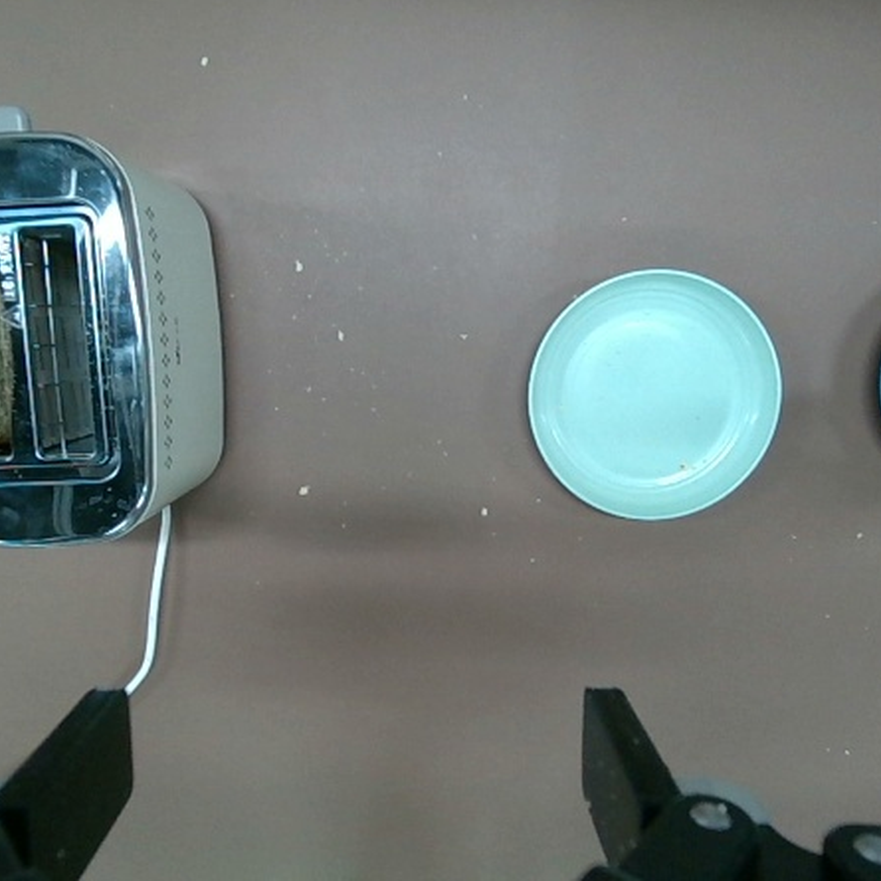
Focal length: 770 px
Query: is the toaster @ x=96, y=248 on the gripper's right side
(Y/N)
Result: N
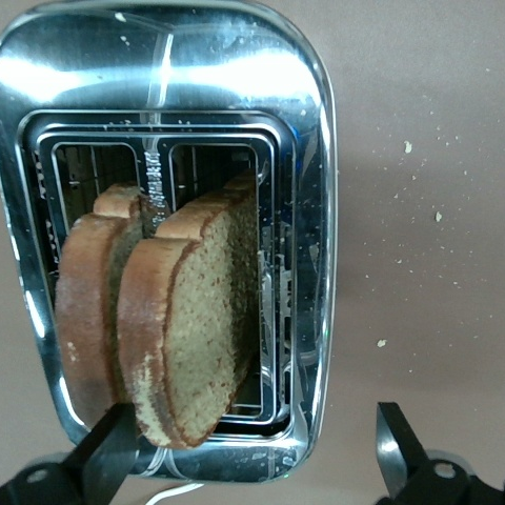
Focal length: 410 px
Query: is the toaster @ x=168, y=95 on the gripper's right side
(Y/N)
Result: N
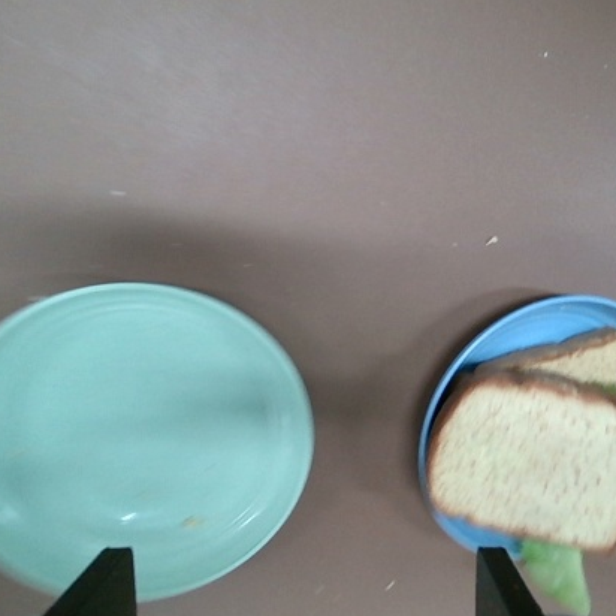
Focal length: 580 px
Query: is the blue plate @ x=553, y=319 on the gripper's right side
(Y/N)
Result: Y
